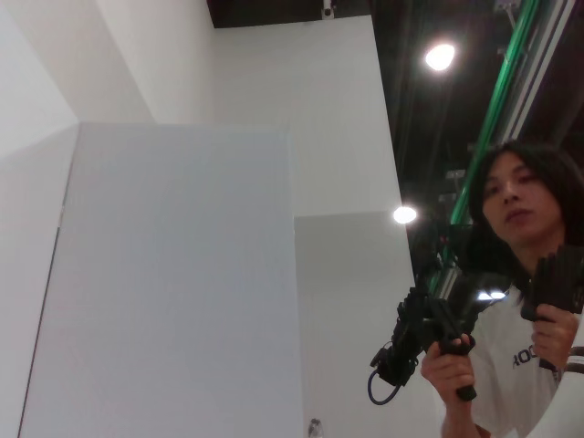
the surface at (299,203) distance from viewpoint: 230 centimetres
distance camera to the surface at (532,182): 109 centimetres
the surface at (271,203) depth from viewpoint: 101 centimetres
